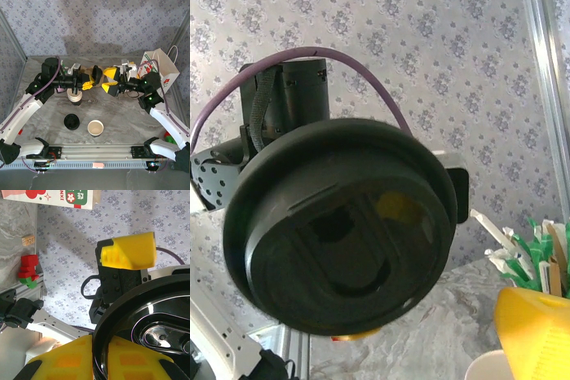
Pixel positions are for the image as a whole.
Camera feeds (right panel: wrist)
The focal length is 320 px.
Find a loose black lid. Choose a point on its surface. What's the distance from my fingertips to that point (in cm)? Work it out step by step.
Where the fingertips would meet: pixel (339, 305), depth ≈ 9.3 cm
Loose black lid: pixel (338, 225), depth ≈ 9.6 cm
Ahead = object depth − fingertip depth = 9.6 − 9.3 = 0.3 cm
Right of the fingertips ≈ 0.0 cm
Down from the fingertips ≈ -2.3 cm
Distance = √(ahead² + right² + down²) = √(0.3² + 0.0² + (-2.3)²) = 2.3 cm
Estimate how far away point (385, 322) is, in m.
0.121
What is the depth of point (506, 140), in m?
0.757
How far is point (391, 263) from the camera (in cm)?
10.6
